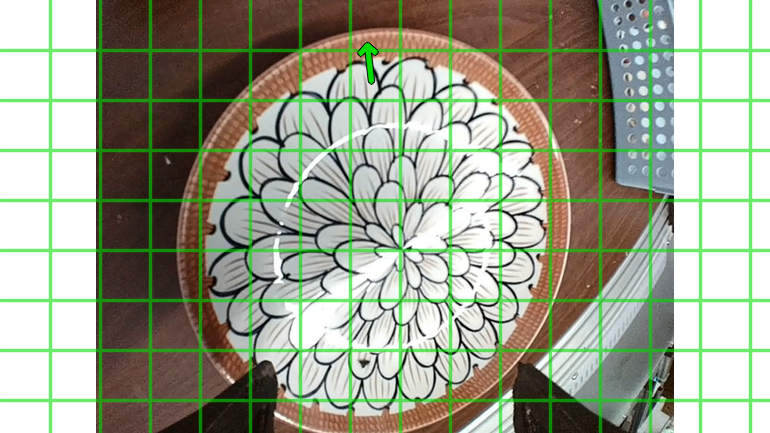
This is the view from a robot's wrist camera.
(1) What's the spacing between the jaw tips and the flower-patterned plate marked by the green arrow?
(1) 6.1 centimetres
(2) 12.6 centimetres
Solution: (2) 12.6 centimetres
